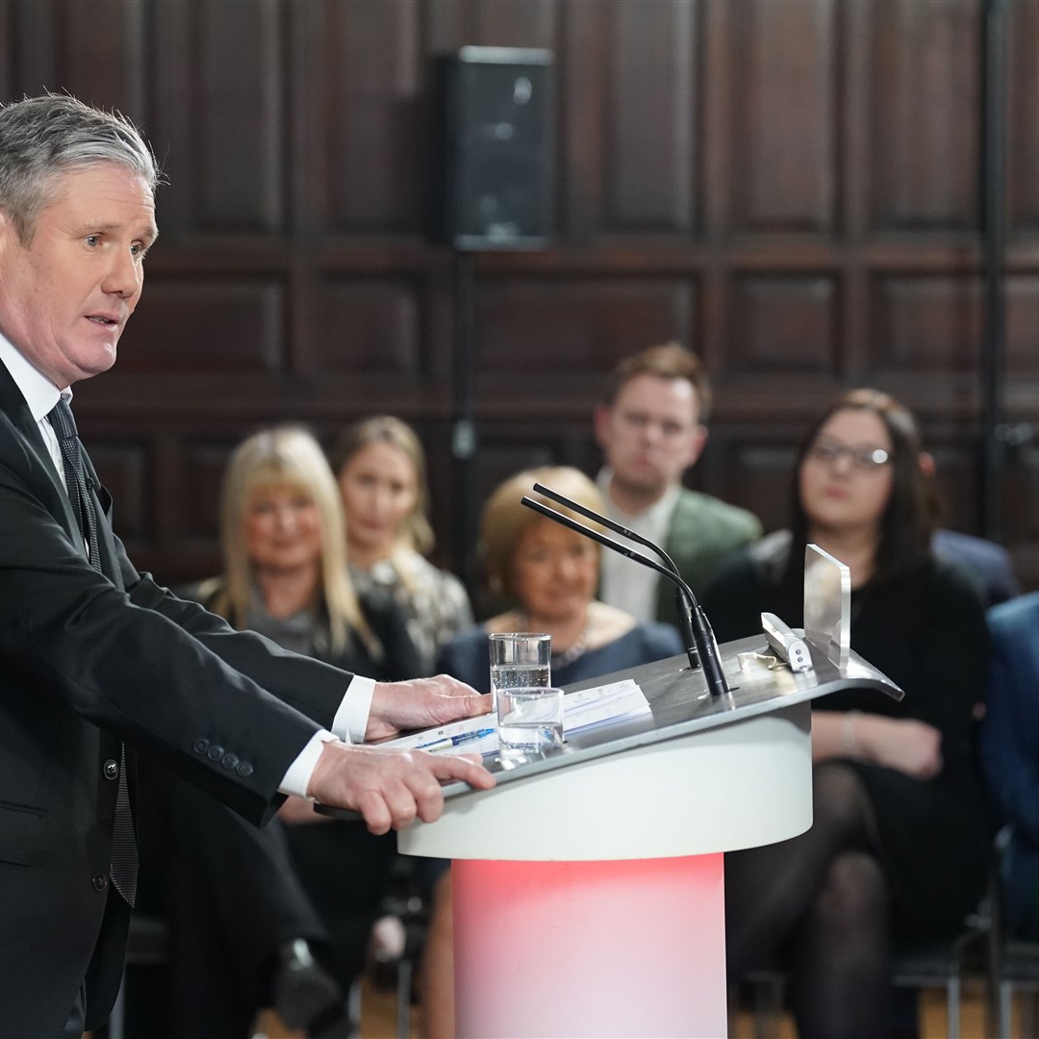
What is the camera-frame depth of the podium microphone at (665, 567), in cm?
379.9
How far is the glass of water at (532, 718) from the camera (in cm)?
373.4
